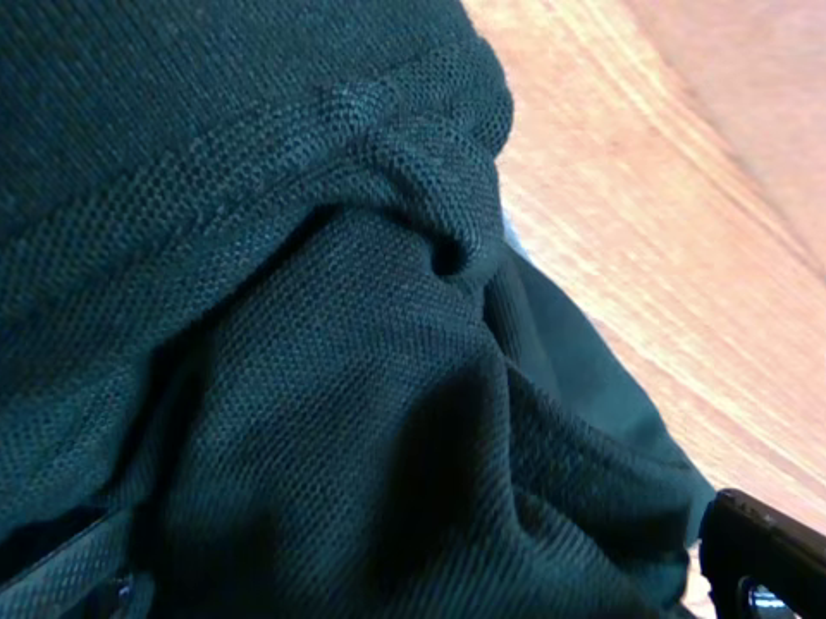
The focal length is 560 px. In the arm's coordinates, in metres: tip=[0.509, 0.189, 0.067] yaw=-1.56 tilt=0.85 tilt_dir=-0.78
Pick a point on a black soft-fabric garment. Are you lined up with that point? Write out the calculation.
Black soft-fabric garment: pixel (269, 475)
Going straight down, the gripper lands at: (256, 449)
Gap right in the picture ~ -0.027 m (measured in the arm's xy plane; from this camera angle, the point appears right of the landing spot)
Gap up in the picture ~ 0.007 m (measured in the arm's xy plane; from this camera angle, the point appears below the landing spot)
Picture right, in the arm's axes = (cos(yaw), sin(yaw)) = (cos(-1.56), sin(-1.56)) = (0.011, -1.000)
Picture up, in the arm's axes = (-sin(yaw), cos(yaw)) = (1.000, 0.011)
Move = gap right * picture right + gap up * picture up = -0.027 * (0.011, -1.000) + 0.007 * (1.000, 0.011) = (0.007, 0.027) m
Goal = tip + move = (0.509, 0.189) + (0.007, 0.027) = (0.516, 0.216) m
Length of the move = sqrt(0.007**2 + 0.027**2) = 0.028 m
Lined up (within 0.02 m)? 0.028 >= 0.02, so no
